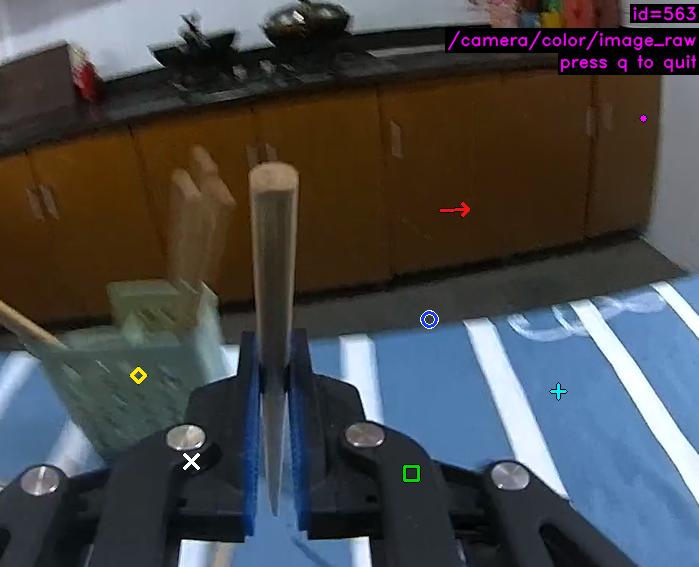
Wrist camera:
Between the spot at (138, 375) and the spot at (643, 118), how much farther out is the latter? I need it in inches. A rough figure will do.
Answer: 47 in
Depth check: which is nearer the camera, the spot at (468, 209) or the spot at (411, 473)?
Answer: the spot at (411, 473)
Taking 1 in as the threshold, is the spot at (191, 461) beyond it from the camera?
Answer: yes
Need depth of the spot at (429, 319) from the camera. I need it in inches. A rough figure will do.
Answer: 60 in
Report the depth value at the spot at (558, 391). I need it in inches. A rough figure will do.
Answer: 15 in
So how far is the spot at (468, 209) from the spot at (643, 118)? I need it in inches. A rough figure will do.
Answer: 32 in
